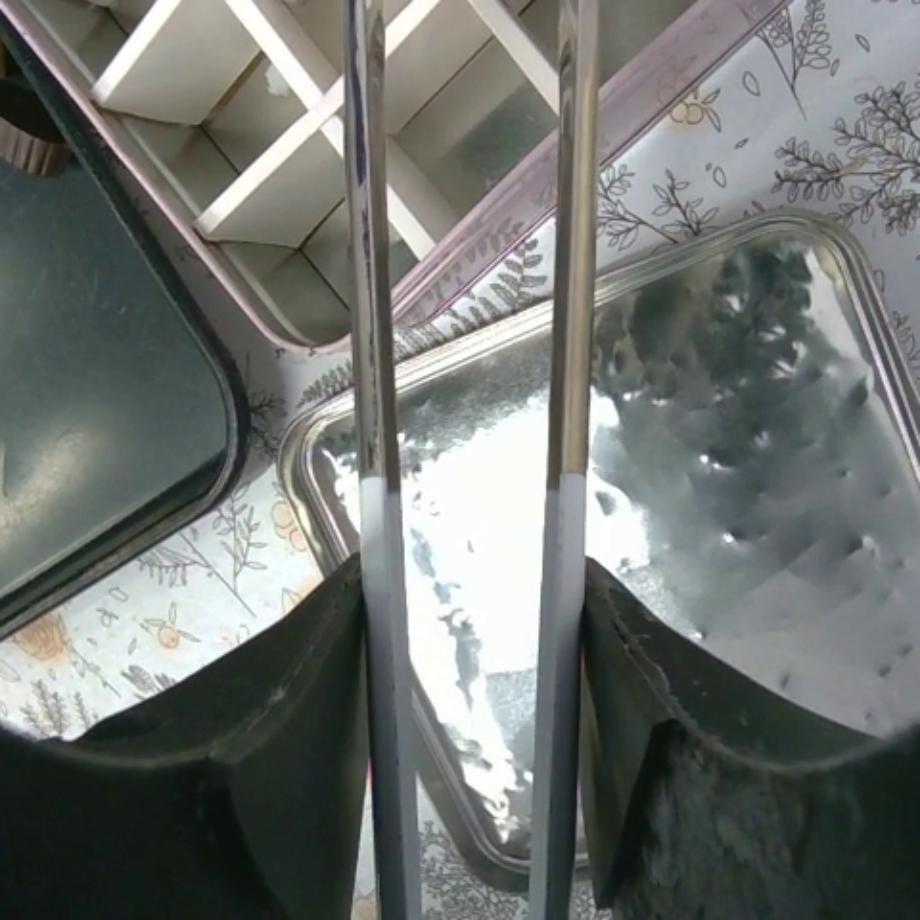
1. Along the direction of approach, how far does the mottled metal tray at (779, 526) lie ahead of the tips?
6.1 cm
2. Could you estimate how far the black tray at (33, 391) is from the fingertips of the gripper?
23.0 cm
3. Lateral offset direction of the mottled metal tray at (779, 526) relative to the TCP: left or right?
Right
